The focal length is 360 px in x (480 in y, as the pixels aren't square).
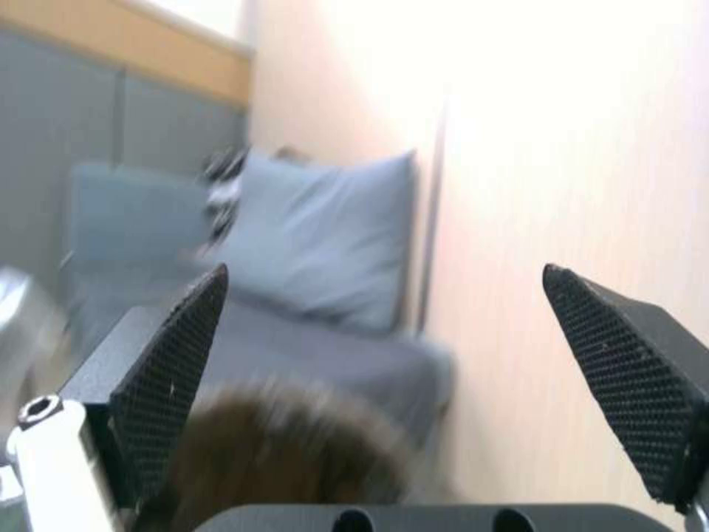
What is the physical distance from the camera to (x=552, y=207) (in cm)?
79.0

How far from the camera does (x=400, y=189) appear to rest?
105.5 centimetres

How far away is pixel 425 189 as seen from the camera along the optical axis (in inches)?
41.45

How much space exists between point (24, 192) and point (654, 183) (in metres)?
1.979

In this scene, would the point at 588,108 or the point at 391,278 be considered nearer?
the point at 588,108

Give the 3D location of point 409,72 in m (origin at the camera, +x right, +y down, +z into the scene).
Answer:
(0.164, -0.442, 1.091)

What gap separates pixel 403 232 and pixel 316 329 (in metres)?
0.330

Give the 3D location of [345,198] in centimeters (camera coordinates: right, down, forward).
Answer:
(-3.1, -15.3, 108.4)

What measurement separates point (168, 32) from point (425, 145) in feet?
4.352

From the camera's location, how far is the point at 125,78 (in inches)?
61.26

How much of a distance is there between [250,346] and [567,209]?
2.339 ft

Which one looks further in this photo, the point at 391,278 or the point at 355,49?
the point at 355,49

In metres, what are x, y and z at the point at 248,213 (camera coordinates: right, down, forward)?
(-0.358, -0.134, 1.208)

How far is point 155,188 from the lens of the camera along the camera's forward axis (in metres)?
1.565

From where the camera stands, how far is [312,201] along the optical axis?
111.9cm

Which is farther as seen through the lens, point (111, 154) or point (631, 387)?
point (111, 154)

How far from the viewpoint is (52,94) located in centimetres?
140.9

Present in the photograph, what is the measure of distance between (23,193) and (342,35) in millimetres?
1313

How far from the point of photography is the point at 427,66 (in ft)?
3.404

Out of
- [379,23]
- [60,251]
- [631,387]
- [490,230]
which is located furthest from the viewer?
[60,251]

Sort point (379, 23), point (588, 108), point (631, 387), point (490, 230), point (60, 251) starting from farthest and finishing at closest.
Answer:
point (60, 251) > point (379, 23) > point (490, 230) > point (588, 108) > point (631, 387)

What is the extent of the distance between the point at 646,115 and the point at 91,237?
1.760 meters

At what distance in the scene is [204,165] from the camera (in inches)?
69.62
